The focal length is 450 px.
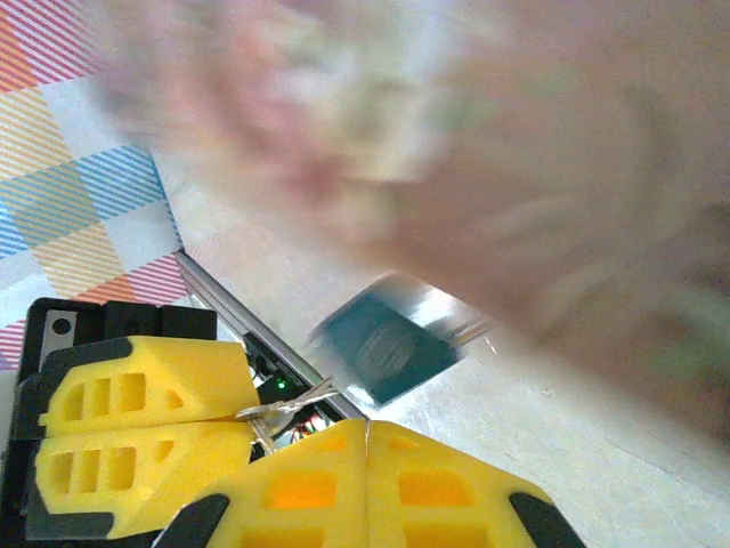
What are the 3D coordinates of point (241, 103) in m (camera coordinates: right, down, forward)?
(-0.085, -0.123, 0.319)

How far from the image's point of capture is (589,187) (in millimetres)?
158

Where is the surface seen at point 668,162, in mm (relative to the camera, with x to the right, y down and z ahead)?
(95, -35, 136)

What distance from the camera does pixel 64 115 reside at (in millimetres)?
518

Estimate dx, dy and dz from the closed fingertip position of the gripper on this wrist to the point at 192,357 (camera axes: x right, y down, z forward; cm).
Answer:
(-4.8, -1.2, 3.0)

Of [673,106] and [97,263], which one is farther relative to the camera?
[97,263]

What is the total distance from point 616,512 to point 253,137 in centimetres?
31.8

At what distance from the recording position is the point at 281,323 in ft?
1.50

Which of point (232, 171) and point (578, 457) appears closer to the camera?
point (578, 457)

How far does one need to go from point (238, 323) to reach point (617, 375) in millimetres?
483

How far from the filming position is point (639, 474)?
0.654 feet

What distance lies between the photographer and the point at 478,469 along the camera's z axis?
0.07 m

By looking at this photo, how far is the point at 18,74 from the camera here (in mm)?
476

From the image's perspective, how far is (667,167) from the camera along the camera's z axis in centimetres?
13.7

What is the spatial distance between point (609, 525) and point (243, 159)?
338 millimetres

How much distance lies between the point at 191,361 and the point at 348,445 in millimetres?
62

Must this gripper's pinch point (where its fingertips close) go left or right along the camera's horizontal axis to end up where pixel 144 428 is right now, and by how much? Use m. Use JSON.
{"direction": "left", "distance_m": 0.057}

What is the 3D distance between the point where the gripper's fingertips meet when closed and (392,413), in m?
0.28

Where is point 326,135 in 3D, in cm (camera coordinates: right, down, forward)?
(-1.9, -8.1, 26.0)

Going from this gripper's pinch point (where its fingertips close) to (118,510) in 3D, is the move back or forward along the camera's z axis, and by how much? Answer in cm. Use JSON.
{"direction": "forward", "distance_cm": 1.8}

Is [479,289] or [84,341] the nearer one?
[84,341]

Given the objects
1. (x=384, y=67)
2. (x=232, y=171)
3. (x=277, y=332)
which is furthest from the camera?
(x=277, y=332)

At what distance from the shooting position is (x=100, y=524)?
0.367ft

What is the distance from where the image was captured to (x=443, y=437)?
31.8cm

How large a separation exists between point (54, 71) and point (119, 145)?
0.10m

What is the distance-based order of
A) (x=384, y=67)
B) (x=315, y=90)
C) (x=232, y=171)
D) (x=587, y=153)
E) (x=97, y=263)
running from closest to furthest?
(x=587, y=153) → (x=384, y=67) → (x=315, y=90) → (x=232, y=171) → (x=97, y=263)

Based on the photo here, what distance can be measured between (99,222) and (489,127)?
576 mm
